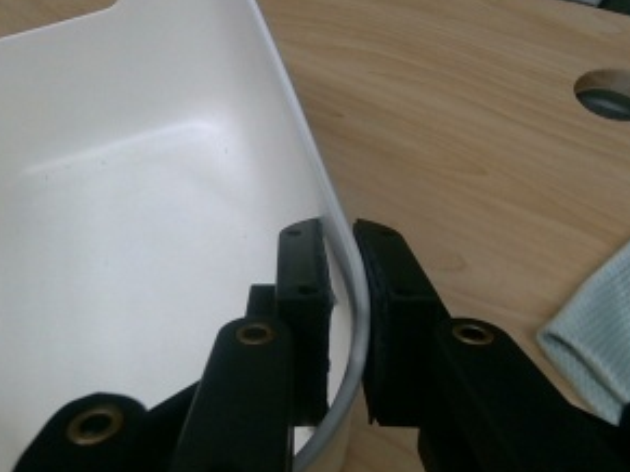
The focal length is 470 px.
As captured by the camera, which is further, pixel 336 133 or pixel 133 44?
pixel 336 133

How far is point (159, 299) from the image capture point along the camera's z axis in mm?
234

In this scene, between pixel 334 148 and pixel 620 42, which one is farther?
pixel 620 42

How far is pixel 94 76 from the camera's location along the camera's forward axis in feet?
0.852

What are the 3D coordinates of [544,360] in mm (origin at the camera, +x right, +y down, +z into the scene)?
(104, 57, 219)

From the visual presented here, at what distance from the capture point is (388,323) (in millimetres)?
77

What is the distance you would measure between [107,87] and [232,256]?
0.127 metres

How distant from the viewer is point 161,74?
0.876ft

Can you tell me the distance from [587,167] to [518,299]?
0.329 feet

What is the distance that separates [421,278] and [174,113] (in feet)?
0.788

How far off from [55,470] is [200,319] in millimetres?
178

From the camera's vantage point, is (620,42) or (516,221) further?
(620,42)

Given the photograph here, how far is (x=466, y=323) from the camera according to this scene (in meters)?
0.073

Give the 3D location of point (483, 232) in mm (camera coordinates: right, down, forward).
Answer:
(91, -2, 259)

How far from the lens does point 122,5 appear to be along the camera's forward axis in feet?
0.788

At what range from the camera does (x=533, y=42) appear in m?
0.343

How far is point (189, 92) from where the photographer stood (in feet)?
0.904

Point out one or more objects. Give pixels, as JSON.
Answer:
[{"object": "thin white wall", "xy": [349, 306]}]
